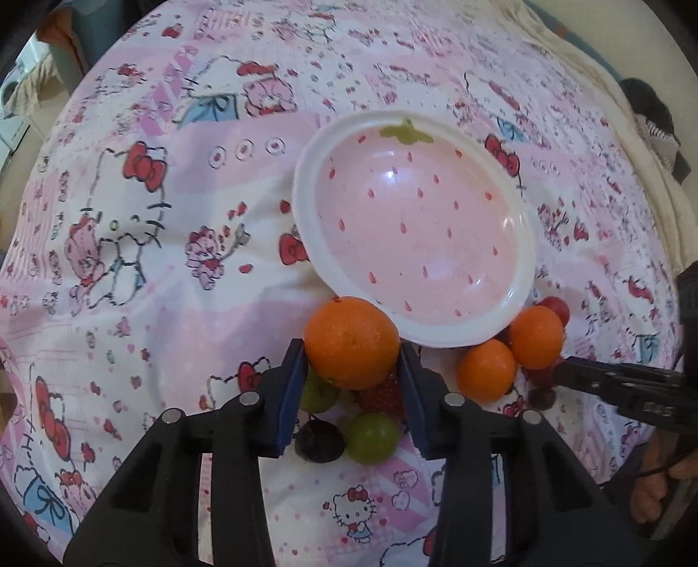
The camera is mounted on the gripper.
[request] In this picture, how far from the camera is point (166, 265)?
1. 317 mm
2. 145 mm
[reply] 2
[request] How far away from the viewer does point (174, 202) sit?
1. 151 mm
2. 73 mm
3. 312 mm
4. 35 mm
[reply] 1
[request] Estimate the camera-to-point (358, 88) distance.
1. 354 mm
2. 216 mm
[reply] 2
